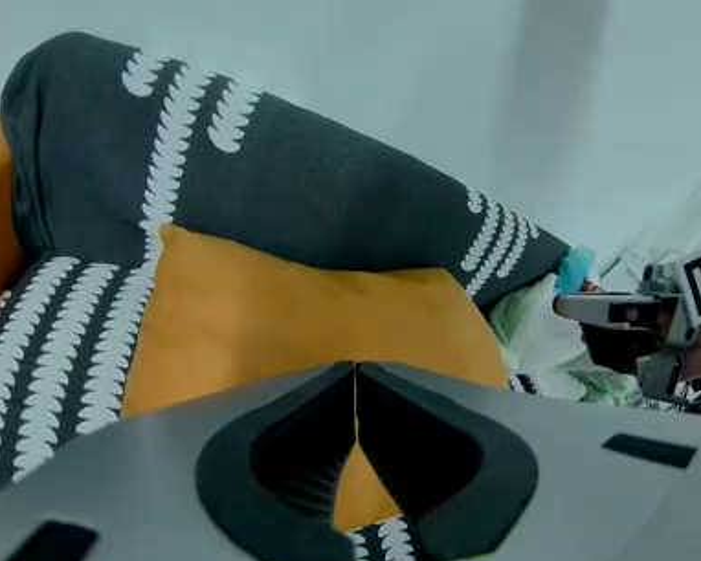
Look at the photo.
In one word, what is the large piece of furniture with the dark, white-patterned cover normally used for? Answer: Sitting
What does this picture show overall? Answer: A gripper points at an orange pillow on a sofa with a dark grey cover and white leaf-like patterns, with another mechanical device and some light-coloured bags or cloth on the right.
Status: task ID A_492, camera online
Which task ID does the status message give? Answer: A_492
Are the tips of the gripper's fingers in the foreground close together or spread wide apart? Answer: Close together
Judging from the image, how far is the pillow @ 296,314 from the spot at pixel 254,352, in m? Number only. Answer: 0.062
